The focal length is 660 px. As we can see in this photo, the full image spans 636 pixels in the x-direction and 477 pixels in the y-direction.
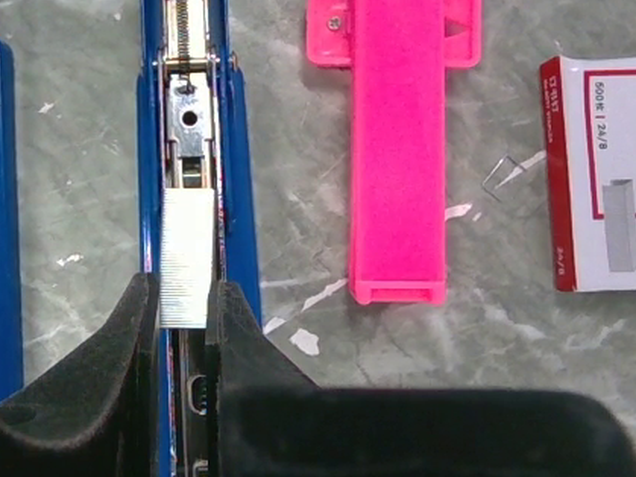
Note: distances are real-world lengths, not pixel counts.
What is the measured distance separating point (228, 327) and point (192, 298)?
0.041m

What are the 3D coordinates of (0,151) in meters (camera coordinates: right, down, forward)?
(-0.093, -0.026, 0.182)

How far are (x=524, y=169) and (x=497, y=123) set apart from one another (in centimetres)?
1.6

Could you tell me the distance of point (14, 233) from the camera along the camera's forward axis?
18.4 centimetres

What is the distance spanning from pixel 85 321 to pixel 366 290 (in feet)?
0.269

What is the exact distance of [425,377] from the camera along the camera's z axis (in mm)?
201

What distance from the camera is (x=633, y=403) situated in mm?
208

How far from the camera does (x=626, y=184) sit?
200mm

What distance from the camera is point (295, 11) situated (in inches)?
7.93

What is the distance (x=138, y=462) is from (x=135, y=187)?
0.116 meters

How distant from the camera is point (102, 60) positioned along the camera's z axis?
193 mm

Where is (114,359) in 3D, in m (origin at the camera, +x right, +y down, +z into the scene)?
(-0.030, 0.018, 0.094)

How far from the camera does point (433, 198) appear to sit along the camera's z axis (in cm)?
18.8

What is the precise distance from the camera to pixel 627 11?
215 mm

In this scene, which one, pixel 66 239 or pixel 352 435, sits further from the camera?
pixel 66 239

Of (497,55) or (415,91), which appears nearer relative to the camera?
(415,91)

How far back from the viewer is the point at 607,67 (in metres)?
0.199

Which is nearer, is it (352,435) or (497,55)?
(352,435)

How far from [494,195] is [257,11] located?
0.298ft

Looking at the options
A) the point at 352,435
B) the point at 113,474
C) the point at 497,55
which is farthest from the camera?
the point at 497,55

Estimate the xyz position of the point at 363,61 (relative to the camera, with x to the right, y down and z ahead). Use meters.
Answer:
(0.012, -0.050, 0.186)

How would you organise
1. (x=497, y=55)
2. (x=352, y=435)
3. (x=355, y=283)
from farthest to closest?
(x=497, y=55) → (x=355, y=283) → (x=352, y=435)
